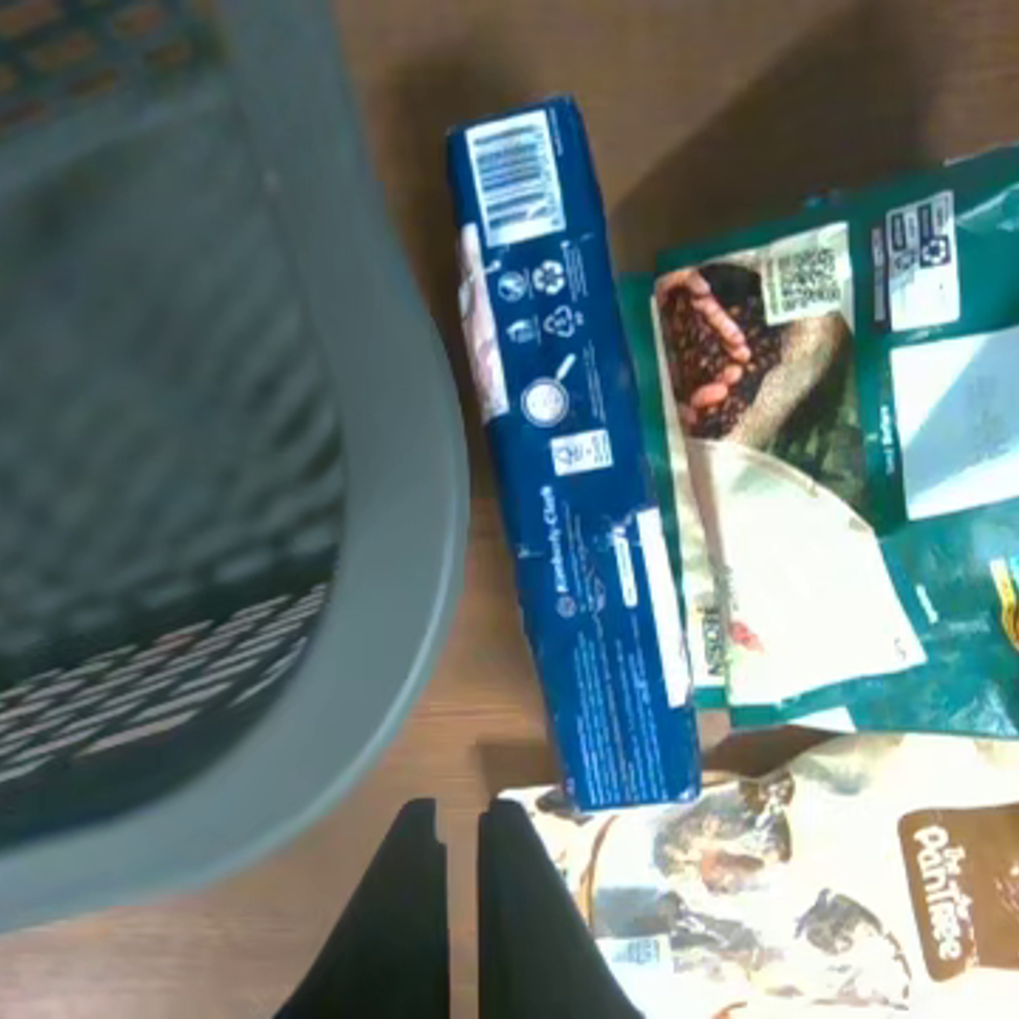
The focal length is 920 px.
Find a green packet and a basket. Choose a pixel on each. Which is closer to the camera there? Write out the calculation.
Green packet: at (918, 355), depth ≈ 30.7 cm
Basket: at (18, 499), depth ≈ 42.3 cm
Comparison: 30.7 < 42.3
Closer to the camera: green packet
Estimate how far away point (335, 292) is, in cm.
14.2
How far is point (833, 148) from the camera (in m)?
0.398
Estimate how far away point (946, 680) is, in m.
0.335
